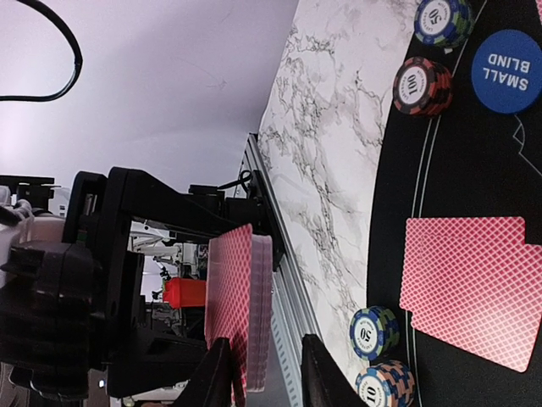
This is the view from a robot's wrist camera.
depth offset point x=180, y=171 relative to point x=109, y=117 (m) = 0.155
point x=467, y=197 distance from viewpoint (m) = 0.139
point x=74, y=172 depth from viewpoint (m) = 0.654
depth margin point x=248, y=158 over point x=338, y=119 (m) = 0.332
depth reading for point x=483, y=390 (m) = 0.104
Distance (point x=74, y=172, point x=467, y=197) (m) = 0.803
